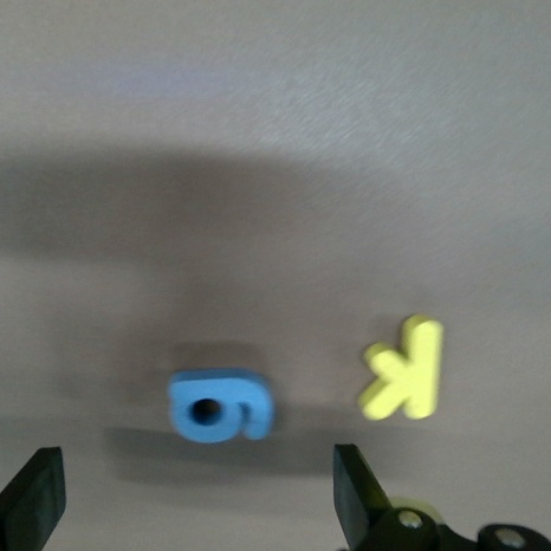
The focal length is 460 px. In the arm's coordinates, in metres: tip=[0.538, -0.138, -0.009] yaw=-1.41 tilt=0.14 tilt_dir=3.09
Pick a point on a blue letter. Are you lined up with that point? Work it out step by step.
Blue letter: at (218, 408)
Going straight down, the gripper lands at: (199, 452)
Offset right in the picture ≈ 0.007 m
Offset up in the picture ≈ 0.020 m
Picture right, in the arm's axes = (cos(yaw), sin(yaw)) = (cos(-1.41), sin(-1.41)) = (0.160, -0.987)
Picture up, in the arm's axes = (-sin(yaw), cos(yaw)) = (0.987, 0.160)
Move = offset right × picture right + offset up × picture up = 0.007 × (0.160, -0.987) + 0.020 × (0.987, 0.160) = (0.021, -0.004) m
Target = tip + move = (0.538, -0.138) + (0.021, -0.004) = (0.559, -0.142) m
Distance to move = √(0.021² + (-0.004)²) = 0.021 m
Lined up (within 0.02 m)? 0.021 ≥ 0.02, so no
